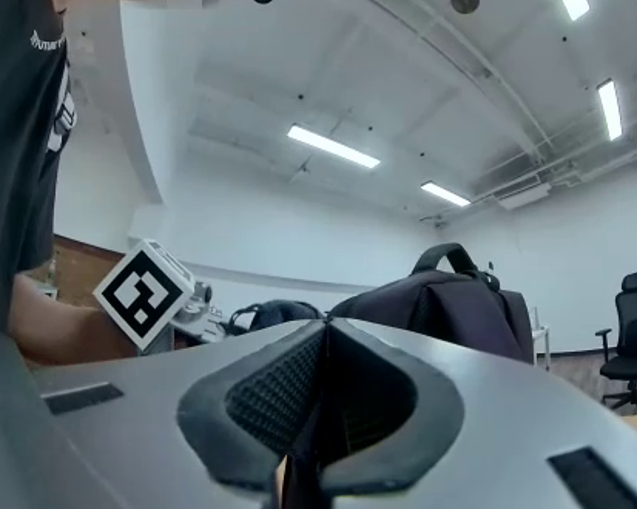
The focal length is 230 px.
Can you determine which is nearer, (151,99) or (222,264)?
(151,99)

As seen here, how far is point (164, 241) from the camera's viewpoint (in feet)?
9.451

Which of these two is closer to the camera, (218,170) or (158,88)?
(158,88)

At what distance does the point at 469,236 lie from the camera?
4629 mm

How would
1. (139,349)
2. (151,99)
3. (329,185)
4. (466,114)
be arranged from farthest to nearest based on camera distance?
(329,185) → (466,114) → (151,99) → (139,349)

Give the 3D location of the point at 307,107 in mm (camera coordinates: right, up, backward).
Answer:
(-154, 1841, -2551)

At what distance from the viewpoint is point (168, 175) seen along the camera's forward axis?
8.333ft

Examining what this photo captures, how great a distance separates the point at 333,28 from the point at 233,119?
177.3 cm

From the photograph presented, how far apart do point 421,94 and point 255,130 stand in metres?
2.294

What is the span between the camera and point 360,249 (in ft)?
13.787

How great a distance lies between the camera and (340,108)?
2557 mm

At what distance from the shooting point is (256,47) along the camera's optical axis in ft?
5.879

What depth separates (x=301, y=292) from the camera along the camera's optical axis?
3.676 metres

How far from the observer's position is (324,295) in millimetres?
3837

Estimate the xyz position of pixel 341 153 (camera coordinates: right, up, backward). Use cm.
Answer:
(27.1, 118.7, -256.0)

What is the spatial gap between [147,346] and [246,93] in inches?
119.87

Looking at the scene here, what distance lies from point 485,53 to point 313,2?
1926 mm

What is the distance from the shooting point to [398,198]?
4472 millimetres

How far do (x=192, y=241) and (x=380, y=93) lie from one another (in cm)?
315.1

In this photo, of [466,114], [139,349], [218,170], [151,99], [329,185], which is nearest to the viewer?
[139,349]

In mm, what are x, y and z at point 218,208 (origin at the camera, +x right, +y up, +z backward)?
(-1472, 626, -3225)

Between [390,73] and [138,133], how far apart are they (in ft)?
8.425

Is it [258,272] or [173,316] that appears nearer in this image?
[173,316]
